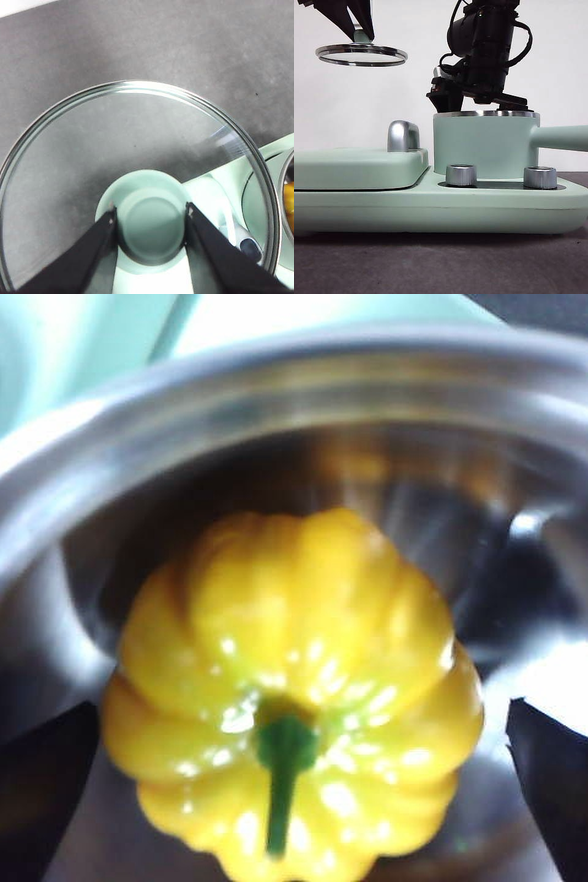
Question: Need to align with the yellow pumpkin at <292, 649>: what's my horizontal and vertical correction?
Answer: I'd say 3 millimeters left and 29 millimeters up.

